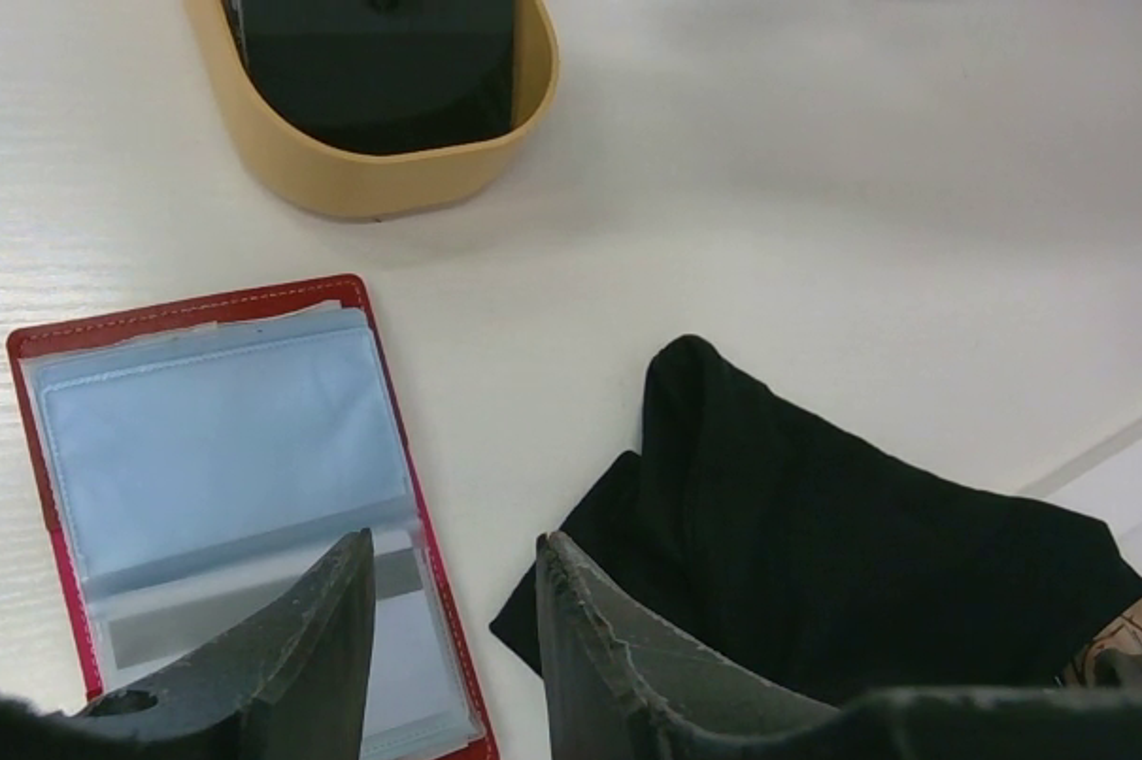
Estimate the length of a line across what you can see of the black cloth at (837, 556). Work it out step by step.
Real size ~ 17.6 cm
Opposite edges: (620, 456), (1066, 661)
Size in the image = sqrt((1066 - 620)**2 + (661 - 456)**2) = 491 px
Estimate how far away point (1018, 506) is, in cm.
28.7
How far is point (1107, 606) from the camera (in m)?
0.29
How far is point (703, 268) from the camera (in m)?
0.31
